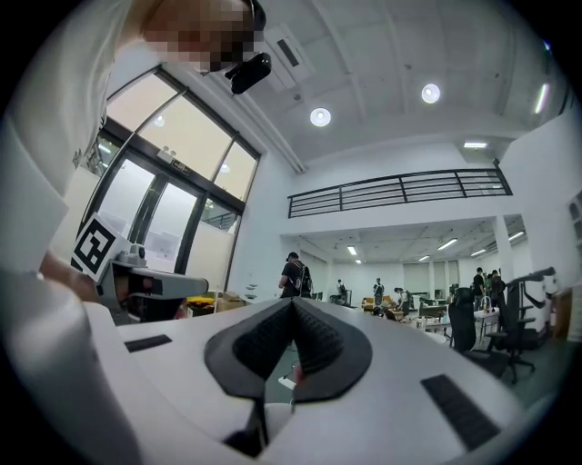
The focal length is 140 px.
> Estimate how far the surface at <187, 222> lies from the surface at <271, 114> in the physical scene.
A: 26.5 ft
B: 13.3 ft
B
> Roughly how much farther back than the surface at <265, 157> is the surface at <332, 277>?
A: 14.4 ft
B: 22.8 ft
A
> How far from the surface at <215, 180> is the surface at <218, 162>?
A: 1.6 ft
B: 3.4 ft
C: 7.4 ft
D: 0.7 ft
A
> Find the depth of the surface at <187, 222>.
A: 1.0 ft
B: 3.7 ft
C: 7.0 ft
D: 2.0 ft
C
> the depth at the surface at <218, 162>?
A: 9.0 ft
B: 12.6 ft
A
